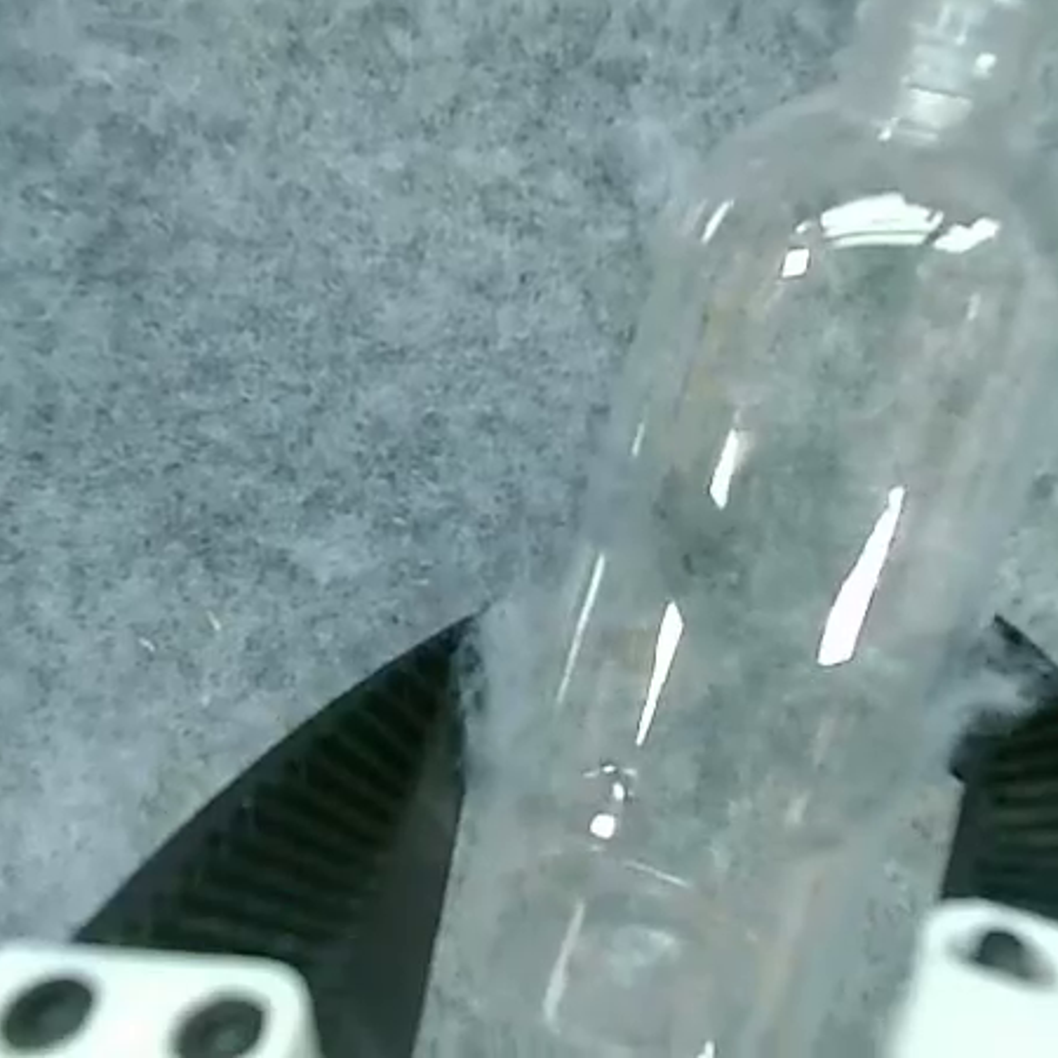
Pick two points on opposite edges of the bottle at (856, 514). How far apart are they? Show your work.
True span: about 4.7 cm
Opposite edges: (607, 435), (995, 558)
Apparent span = sqrt((995 - 607)^2 + (558 - 435)^2) = 407 px
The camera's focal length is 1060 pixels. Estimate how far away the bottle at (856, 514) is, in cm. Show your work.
Distance from the camera = focal length * true span / apparent span = 1060 * 4.7 / 407 = 12.2 cm
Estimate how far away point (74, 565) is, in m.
0.139
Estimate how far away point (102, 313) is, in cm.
13.3
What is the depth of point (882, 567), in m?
0.119
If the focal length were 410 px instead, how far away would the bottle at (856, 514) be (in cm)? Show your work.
Distance from the camera = focal length * true span / apparent span = 410 * 4.7 / 407 = 4.7 cm
